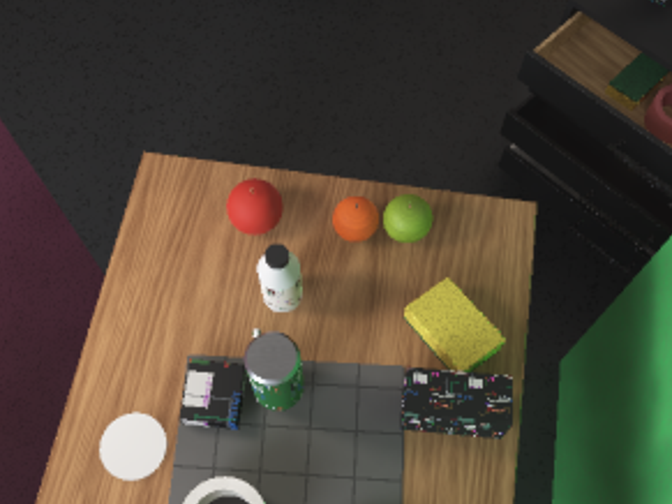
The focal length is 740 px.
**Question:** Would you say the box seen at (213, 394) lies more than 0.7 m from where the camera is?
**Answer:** Yes

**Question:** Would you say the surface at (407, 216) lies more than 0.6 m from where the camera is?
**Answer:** Yes

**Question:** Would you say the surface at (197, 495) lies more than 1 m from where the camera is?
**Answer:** No

